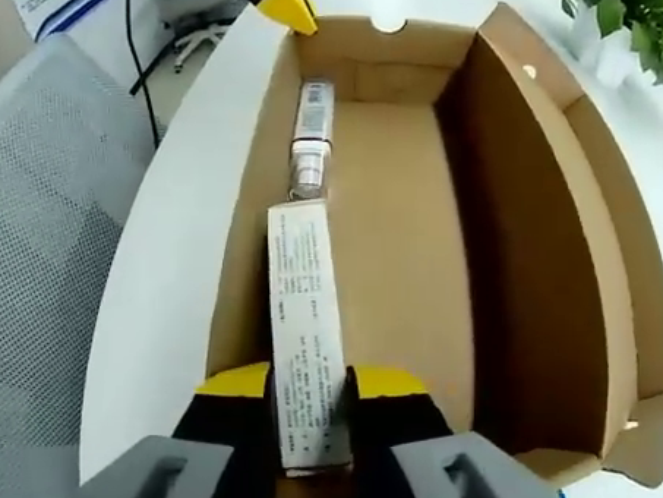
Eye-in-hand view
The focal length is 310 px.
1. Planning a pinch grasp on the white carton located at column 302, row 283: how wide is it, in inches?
1.0 in
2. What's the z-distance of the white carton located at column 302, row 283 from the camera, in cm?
12.2 cm
